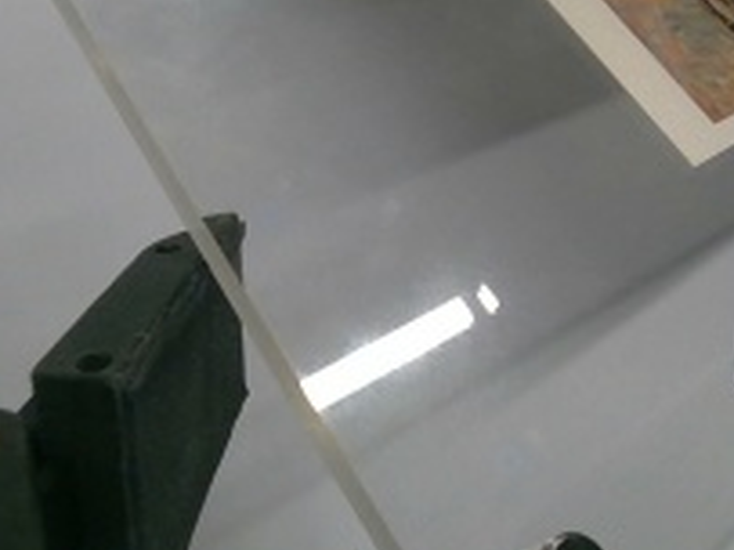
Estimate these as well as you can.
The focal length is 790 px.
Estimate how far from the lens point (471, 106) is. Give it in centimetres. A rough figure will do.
Depth: 20 centimetres.

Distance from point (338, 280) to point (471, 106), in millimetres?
~65 millimetres

